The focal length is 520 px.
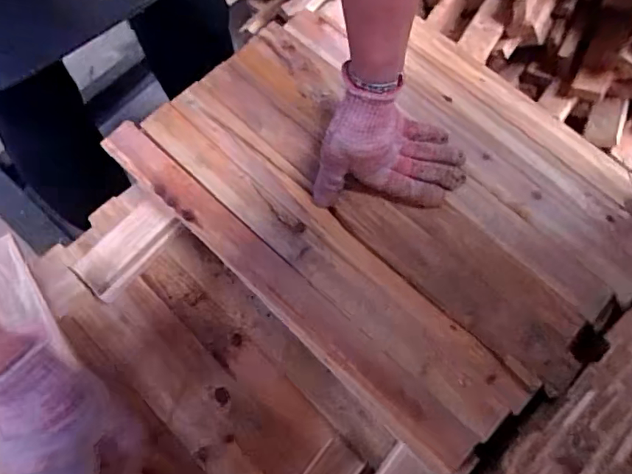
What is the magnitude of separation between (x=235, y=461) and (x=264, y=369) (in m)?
0.095

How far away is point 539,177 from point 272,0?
625mm

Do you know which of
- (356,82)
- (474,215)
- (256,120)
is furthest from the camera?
(256,120)

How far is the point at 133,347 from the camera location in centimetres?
56.5

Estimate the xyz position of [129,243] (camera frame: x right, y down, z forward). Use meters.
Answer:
(-0.205, 0.007, 0.571)

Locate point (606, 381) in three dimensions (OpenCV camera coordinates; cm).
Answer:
(24.7, 12.3, 44.2)

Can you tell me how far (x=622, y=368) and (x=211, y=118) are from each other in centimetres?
47.0

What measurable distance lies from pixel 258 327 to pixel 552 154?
366 mm

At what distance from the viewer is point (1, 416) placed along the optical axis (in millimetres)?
371

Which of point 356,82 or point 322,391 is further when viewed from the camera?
point 322,391

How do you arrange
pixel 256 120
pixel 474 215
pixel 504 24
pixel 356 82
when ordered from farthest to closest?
pixel 504 24 > pixel 256 120 > pixel 474 215 > pixel 356 82

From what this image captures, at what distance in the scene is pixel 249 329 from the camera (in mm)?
575

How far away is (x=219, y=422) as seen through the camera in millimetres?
542

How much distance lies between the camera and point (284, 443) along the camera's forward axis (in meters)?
0.535

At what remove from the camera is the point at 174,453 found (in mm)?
531

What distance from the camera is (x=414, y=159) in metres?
0.542

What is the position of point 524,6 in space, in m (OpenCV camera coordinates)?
(0.261, -0.289, 0.650)

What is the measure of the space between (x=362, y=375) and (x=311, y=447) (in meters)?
0.104

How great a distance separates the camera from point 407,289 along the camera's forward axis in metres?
0.518

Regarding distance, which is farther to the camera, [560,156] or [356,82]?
[560,156]

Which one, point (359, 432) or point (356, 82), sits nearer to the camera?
point (356, 82)

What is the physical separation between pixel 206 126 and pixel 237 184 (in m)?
0.081

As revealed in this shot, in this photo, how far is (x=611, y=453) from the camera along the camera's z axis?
0.348 metres
